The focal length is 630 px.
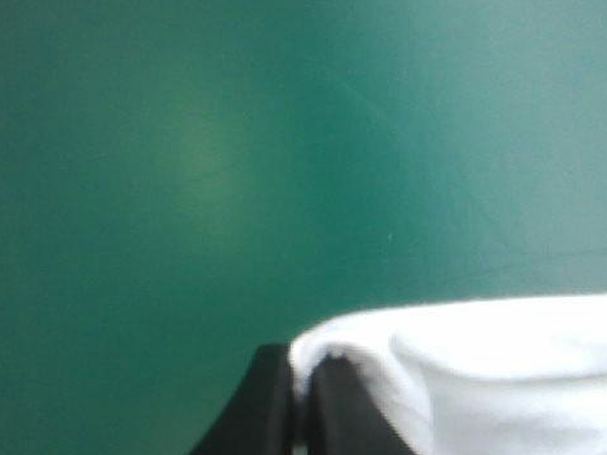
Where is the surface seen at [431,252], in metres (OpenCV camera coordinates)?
(0.054, 0.011, 0.269)

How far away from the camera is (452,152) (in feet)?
0.911

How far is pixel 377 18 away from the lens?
308 mm

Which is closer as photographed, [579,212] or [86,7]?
[579,212]

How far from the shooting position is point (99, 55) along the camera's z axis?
362 millimetres

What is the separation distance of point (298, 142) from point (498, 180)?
94 millimetres

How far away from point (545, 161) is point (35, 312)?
0.847 ft

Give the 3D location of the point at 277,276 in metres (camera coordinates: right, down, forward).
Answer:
(-0.012, 0.023, 0.290)

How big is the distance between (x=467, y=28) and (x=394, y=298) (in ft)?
0.420

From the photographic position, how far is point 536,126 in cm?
26.8

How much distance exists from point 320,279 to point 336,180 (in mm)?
47

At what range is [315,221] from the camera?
0.954 ft

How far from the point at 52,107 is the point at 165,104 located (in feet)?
0.246

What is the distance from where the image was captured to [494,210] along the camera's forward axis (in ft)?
0.868

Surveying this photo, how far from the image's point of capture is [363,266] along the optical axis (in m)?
0.278

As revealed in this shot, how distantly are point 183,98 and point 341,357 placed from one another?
253 millimetres

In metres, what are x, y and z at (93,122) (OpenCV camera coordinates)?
(-0.116, -0.058, 0.351)

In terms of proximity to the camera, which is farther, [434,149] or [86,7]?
[86,7]

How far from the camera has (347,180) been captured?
29.1 cm

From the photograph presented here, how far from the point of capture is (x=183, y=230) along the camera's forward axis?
1.030ft
